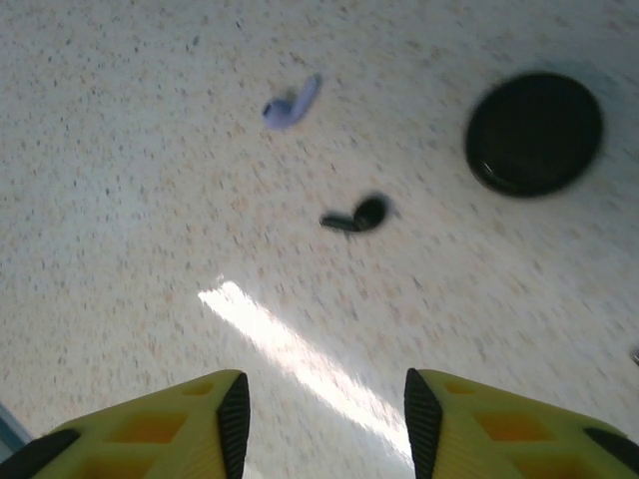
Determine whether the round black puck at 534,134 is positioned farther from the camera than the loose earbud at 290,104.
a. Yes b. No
b

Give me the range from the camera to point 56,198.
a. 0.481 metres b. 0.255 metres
b

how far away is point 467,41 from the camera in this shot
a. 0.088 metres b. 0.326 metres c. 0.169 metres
c

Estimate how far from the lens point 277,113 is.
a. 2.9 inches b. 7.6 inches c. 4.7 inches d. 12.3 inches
b

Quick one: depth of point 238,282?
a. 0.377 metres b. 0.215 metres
b

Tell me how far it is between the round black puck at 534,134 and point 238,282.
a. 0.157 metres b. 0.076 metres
a

